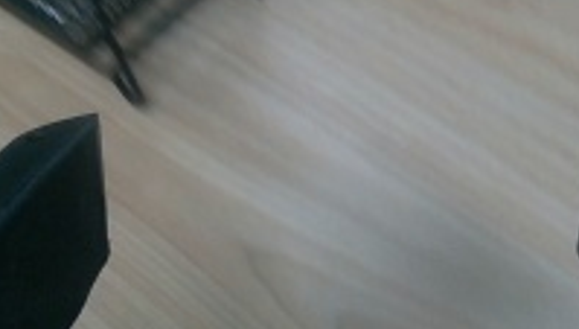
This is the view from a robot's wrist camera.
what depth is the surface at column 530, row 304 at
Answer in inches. 7.0 in
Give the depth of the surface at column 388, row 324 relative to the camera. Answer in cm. 17.5 cm
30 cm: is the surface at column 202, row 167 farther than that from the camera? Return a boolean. false
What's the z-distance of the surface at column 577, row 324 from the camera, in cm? 17.5 cm
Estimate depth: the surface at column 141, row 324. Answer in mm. 175 mm
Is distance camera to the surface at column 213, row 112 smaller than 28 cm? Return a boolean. true
